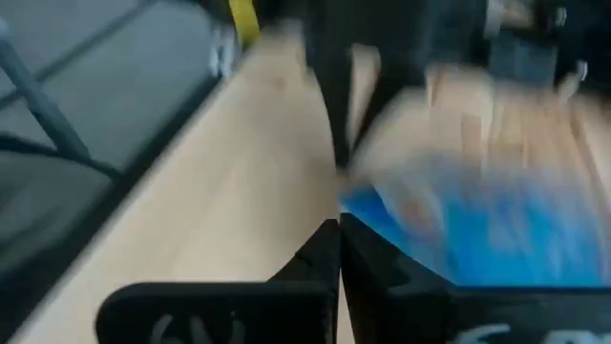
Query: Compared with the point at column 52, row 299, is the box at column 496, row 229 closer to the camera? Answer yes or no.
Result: No
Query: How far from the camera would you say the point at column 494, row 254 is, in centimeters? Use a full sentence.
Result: The estimated depth of the point at column 494, row 254 from the camera is 19.0 centimeters.
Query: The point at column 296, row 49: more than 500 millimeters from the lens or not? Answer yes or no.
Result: No
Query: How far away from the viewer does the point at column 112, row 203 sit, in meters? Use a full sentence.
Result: The point at column 112, row 203 sits 0.201 meters from the camera.
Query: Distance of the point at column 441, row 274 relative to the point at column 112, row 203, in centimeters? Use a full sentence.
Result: The point at column 441, row 274 lies at a distance from the point at column 112, row 203 of about 21.2 centimeters.
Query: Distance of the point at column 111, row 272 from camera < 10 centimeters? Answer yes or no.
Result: No
